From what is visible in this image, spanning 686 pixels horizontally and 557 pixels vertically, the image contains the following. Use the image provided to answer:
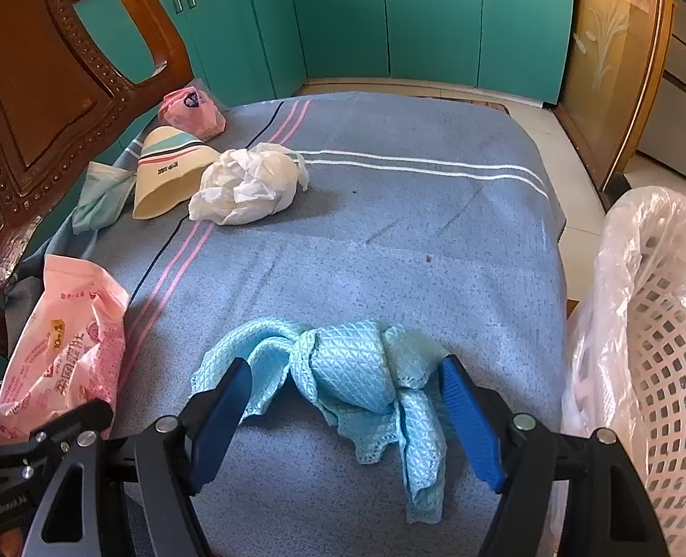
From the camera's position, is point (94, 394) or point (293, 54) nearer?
point (94, 394)

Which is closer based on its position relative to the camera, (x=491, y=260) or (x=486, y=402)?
(x=486, y=402)

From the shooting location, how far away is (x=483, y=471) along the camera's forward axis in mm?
66

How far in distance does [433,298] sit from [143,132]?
1.204ft

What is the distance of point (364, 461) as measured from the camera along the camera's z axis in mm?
111

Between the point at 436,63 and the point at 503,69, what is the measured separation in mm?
325

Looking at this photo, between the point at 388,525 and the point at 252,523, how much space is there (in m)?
0.057

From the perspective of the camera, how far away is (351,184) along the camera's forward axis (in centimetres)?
21.3

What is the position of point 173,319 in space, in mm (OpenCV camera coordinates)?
(-105, 25, 170)

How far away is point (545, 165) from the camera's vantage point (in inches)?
35.25

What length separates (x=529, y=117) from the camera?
1.092 m

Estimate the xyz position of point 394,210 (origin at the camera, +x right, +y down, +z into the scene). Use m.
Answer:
(0.032, -0.043, 0.191)

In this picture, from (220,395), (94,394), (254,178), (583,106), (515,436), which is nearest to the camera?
(515,436)

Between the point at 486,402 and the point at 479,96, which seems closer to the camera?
the point at 486,402

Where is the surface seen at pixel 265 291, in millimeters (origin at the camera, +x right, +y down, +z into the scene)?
(-43, 7, 171)

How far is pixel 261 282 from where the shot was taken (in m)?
0.175

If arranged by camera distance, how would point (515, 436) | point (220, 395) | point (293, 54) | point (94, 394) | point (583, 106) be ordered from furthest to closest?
point (293, 54)
point (583, 106)
point (94, 394)
point (220, 395)
point (515, 436)

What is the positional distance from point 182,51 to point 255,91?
2.760 feet

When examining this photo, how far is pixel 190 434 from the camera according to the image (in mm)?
69

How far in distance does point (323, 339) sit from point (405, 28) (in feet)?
4.927

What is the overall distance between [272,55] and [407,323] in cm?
133.1

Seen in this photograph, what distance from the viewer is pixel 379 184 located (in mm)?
208

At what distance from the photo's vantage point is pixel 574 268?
2.175 feet
